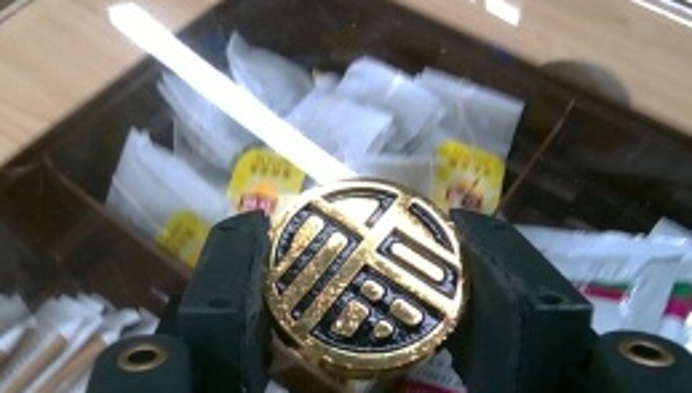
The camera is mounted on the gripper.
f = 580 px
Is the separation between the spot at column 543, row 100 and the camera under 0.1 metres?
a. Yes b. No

b

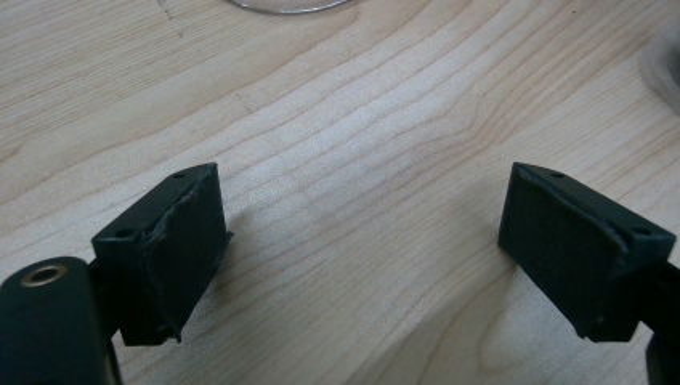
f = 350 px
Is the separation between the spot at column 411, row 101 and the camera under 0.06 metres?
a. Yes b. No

b

